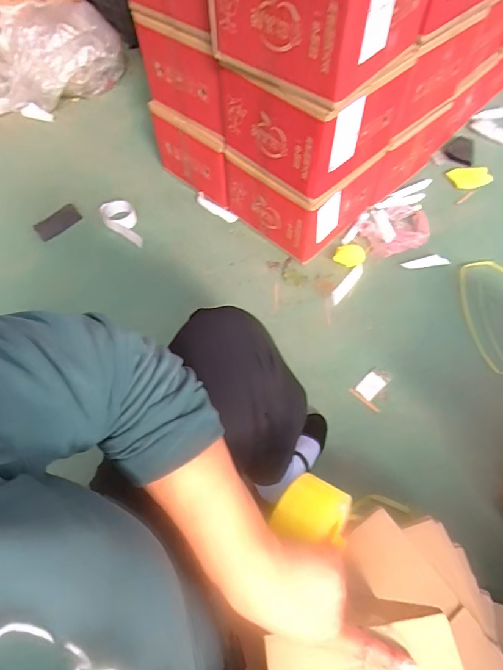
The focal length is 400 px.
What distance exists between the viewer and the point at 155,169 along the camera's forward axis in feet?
4.373

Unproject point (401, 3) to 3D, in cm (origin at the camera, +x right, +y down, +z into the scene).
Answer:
(24.6, -54.4, 65.4)

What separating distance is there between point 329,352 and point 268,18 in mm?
656

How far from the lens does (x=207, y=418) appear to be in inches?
12.36

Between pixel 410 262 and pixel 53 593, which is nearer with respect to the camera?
pixel 53 593

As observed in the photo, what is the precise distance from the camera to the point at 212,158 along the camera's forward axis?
1042 mm

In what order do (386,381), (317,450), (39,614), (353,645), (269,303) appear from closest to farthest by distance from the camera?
(39,614) < (353,645) < (317,450) < (386,381) < (269,303)

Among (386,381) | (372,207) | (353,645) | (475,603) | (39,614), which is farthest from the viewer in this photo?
(372,207)

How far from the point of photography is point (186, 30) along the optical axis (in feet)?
2.917

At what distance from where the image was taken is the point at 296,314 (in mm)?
1013

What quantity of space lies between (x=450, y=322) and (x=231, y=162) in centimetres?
67.1

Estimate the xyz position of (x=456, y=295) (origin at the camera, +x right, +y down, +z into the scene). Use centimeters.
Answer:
(51.9, -10.0, 100.9)

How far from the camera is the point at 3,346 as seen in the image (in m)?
0.221

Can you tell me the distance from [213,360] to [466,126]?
4.553 feet

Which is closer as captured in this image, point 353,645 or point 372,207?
point 353,645

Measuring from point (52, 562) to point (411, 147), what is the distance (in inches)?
46.88

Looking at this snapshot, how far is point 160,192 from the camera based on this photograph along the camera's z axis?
4.366ft

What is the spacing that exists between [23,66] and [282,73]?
1.195m

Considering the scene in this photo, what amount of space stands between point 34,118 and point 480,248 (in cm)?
161.3

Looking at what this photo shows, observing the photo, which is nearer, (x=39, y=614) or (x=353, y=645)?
(x=39, y=614)

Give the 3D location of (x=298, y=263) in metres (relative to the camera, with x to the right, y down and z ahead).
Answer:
(0.128, -0.194, 1.074)

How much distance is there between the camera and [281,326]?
995 millimetres

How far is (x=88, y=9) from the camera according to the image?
1336 mm
